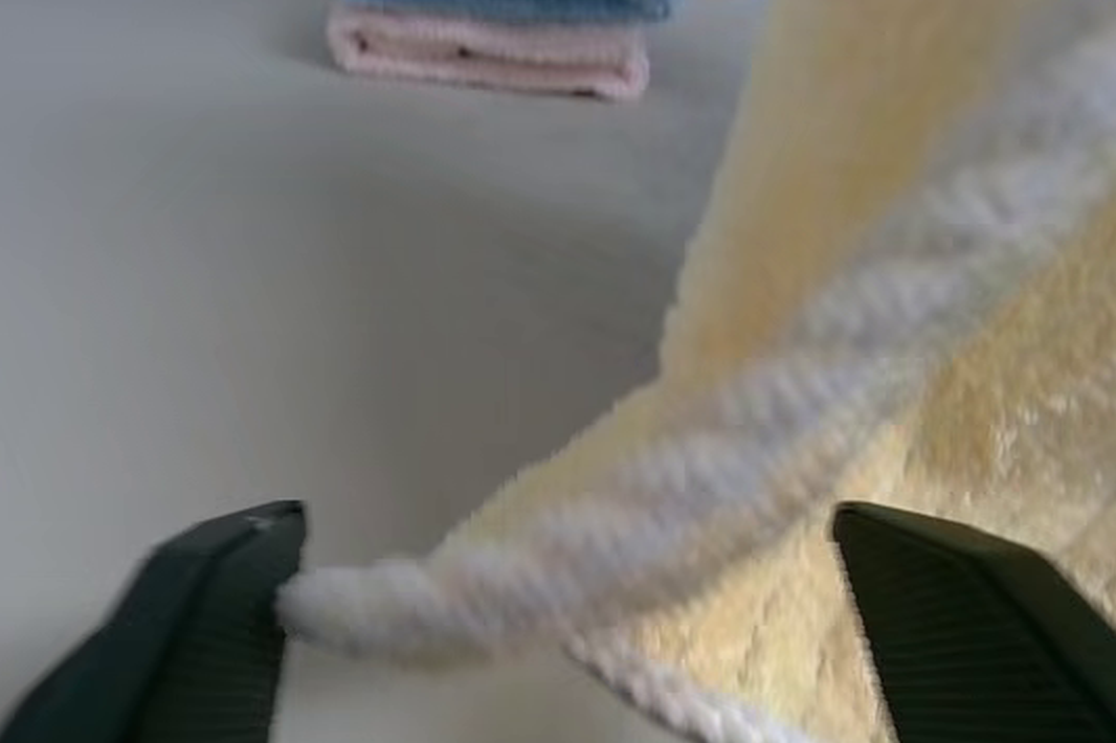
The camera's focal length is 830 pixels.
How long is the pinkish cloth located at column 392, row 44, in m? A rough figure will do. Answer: 0.14 meters
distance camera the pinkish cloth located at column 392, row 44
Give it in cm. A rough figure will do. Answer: 35 centimeters
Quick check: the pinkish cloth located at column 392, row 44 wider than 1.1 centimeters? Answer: Yes
